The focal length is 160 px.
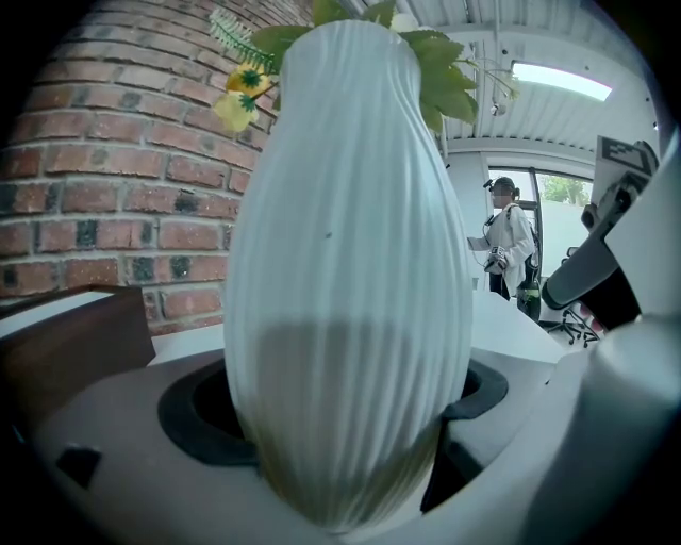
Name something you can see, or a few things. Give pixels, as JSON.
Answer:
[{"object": "vase", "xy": [351, 278]}]

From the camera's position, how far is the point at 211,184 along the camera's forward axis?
0.24 meters

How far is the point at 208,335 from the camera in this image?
219mm

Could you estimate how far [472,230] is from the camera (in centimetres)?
178.8

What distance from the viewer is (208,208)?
24.0 centimetres

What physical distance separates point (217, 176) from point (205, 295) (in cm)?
23.4

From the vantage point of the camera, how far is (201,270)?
0.802 ft

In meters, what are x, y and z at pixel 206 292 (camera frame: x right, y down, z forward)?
(-0.258, 0.040, 0.255)

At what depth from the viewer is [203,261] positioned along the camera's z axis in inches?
9.70

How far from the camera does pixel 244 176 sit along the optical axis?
288 mm

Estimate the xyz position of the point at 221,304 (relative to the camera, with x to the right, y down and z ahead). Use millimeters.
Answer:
(-243, 69, 280)

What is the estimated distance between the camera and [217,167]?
0.779 feet

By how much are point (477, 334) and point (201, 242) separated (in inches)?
22.82
